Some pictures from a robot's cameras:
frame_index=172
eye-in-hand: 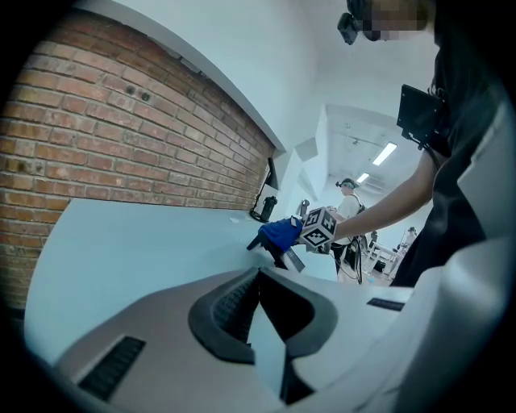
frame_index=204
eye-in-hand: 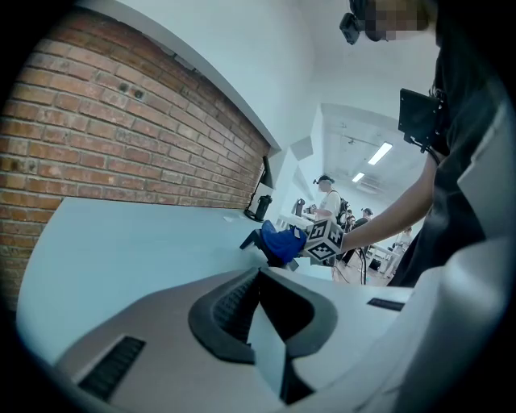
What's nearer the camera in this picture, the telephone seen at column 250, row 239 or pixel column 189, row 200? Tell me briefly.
The telephone seen at column 250, row 239, it seems.

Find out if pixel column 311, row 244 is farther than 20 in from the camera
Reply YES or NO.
NO

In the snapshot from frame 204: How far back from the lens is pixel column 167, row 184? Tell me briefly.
Pixel column 167, row 184 sits about 20.5 in away.

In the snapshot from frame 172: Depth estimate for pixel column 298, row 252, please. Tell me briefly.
Close to 24.3 in.

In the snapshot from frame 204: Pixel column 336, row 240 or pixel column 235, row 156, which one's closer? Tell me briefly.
Pixel column 336, row 240, it seems.

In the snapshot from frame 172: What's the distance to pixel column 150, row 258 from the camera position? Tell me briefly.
Around 8.7 in.

